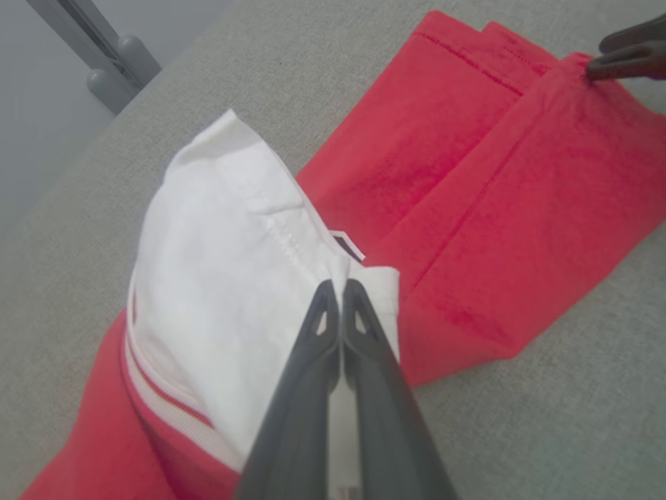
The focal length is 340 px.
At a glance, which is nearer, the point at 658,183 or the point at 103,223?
the point at 658,183

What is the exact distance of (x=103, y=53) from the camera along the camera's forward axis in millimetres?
491

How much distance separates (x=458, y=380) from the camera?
147 mm

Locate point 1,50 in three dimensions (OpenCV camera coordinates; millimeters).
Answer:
(-400, -240, 391)

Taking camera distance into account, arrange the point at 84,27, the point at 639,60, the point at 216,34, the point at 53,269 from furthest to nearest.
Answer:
the point at 84,27, the point at 216,34, the point at 53,269, the point at 639,60

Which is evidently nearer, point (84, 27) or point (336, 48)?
point (336, 48)

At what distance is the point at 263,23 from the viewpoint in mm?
266

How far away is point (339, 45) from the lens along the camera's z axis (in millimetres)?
236

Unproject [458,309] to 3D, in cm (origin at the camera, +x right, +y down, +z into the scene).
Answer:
(5.3, 2.5, 14.2)

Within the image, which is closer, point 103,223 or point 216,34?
point 103,223

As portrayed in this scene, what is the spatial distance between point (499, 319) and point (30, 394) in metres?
0.242

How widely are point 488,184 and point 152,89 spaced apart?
0.849 ft

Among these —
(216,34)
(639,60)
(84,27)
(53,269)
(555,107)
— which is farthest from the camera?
(84,27)

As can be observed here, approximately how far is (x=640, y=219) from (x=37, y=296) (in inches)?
13.04

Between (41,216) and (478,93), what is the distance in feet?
0.963

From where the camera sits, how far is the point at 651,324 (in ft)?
0.472

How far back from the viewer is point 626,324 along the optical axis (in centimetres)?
14.5

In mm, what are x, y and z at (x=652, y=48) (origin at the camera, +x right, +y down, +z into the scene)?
(141, -89, 135)

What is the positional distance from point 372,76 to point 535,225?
140mm

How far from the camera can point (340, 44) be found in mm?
236

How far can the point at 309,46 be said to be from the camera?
0.241m

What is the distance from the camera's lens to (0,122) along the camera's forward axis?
427 mm

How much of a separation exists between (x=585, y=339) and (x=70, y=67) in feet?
2.106
